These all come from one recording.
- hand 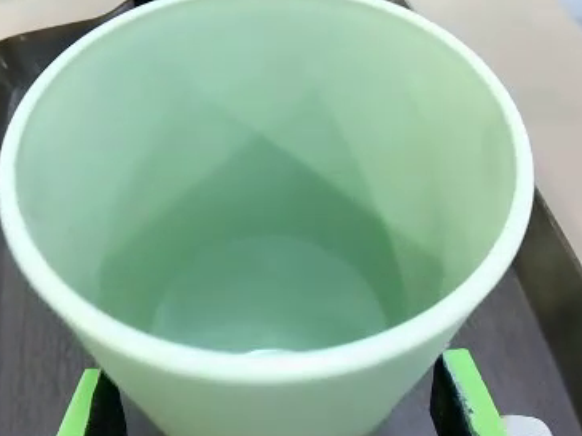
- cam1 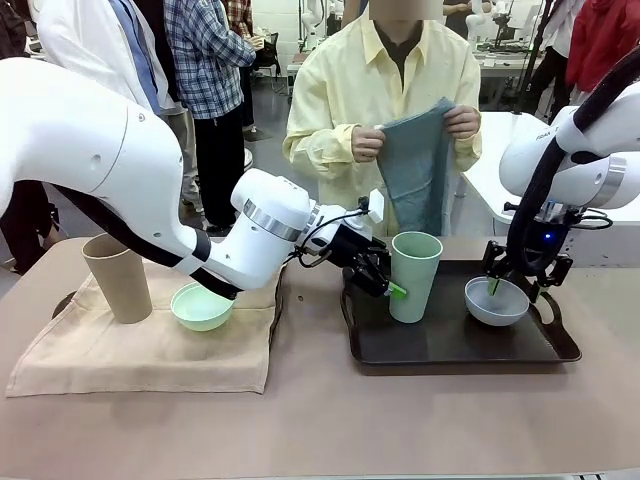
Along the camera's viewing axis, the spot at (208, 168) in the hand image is 135 millimeters out.
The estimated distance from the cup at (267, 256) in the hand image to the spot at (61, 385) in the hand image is 127 millimeters.
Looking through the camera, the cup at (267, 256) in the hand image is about 157 millimeters away.
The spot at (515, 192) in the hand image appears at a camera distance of 81 millimeters.
